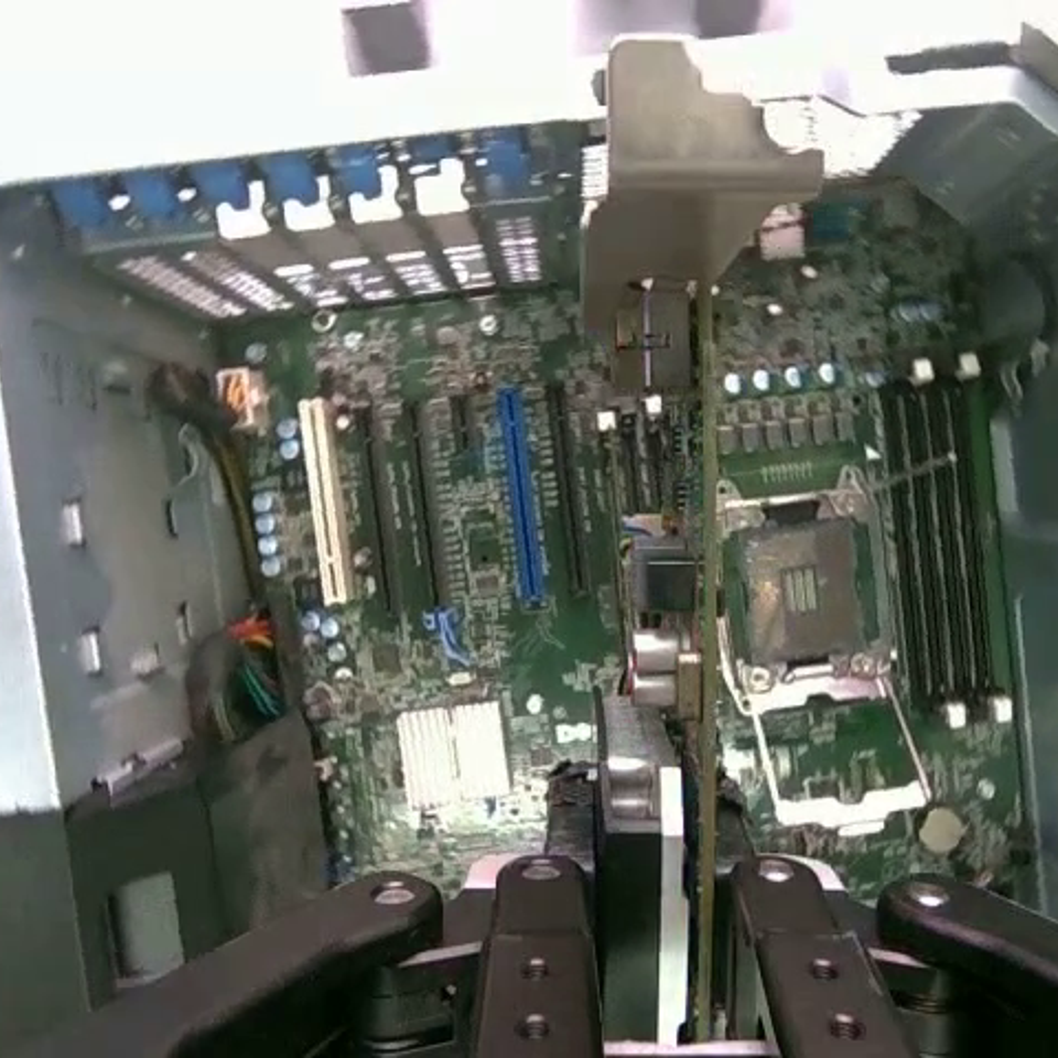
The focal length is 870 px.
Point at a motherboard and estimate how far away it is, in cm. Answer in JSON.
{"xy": [481, 512], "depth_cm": 37.4}
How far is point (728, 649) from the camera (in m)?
0.378
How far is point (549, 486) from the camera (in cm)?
37.3
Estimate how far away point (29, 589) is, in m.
0.229
